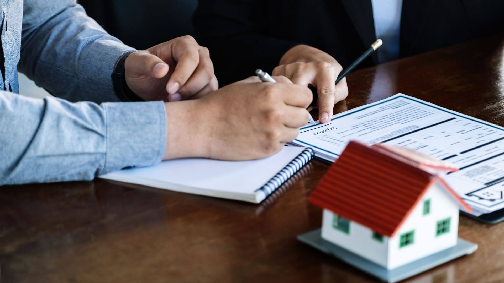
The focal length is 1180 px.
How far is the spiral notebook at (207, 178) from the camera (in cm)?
133.3
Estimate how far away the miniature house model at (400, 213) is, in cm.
115.5
